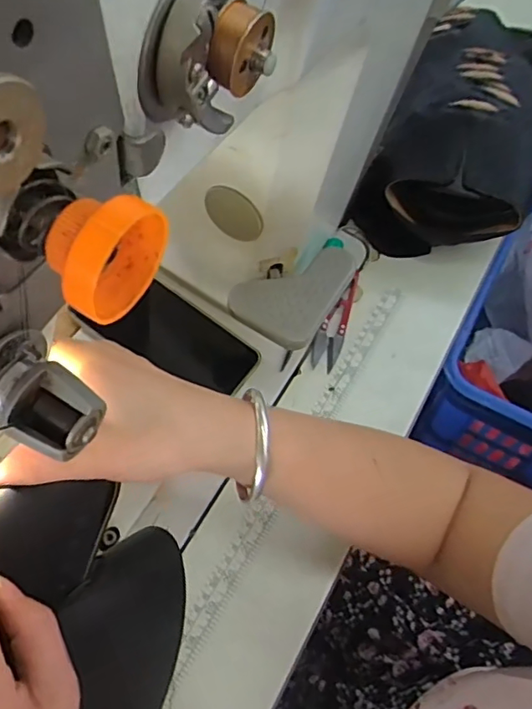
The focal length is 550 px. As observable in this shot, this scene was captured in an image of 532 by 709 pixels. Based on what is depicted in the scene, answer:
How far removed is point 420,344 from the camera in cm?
50.9

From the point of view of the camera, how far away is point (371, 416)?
472 millimetres

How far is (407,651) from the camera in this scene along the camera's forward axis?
20.84 inches

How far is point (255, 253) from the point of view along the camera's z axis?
417mm

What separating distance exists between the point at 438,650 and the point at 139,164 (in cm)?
54.6

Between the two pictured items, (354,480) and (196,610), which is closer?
(354,480)

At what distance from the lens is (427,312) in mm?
530

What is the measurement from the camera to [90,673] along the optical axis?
0.316 metres

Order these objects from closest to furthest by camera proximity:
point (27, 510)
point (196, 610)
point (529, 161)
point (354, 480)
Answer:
point (27, 510) → point (354, 480) → point (196, 610) → point (529, 161)

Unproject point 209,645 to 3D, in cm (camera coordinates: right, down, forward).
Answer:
(-4.0, 20.6, 38.9)

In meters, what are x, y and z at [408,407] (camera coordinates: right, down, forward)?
(0.126, 0.047, 0.485)

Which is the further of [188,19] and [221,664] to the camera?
[221,664]

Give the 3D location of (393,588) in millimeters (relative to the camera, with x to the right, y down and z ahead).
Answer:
(128, 234, 550)

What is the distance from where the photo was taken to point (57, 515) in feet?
0.863

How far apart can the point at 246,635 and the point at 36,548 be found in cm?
19.9

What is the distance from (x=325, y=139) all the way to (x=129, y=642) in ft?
1.058

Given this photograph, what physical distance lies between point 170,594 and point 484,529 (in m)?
0.203

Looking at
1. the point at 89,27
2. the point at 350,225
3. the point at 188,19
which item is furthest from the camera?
the point at 350,225

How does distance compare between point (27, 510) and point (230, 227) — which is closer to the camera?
point (27, 510)

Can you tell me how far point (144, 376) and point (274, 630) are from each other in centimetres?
23.5

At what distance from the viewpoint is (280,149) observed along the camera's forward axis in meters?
0.327

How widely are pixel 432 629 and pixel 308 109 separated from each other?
1.608 ft

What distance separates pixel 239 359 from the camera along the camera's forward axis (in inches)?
20.57
